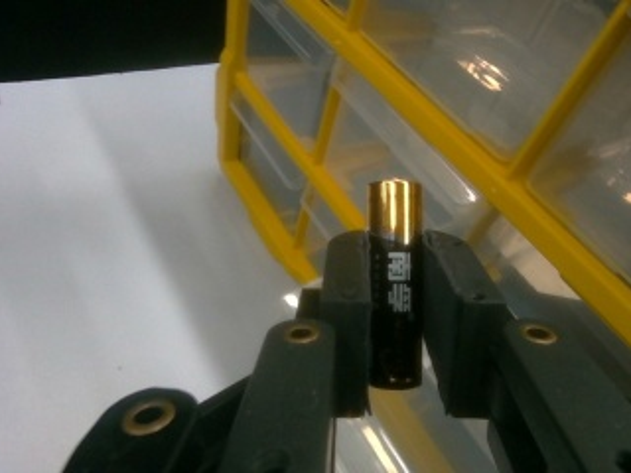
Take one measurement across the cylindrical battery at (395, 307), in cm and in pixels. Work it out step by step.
Real size ≈ 5.2 cm
Edges: (395, 180), (395, 389)
Apparent size = 389 − 180 = 209 px
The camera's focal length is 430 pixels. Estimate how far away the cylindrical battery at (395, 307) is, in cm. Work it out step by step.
Depth = focal length × real size / apparent size = 430 × 5.2 / 209 = 10.7 cm
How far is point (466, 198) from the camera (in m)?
0.194
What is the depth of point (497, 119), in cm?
17.8
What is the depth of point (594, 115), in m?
0.147
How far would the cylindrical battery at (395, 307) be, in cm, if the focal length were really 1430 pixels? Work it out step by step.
Depth = focal length × real size / apparent size = 1430 × 5.2 / 209 = 35.6 cm
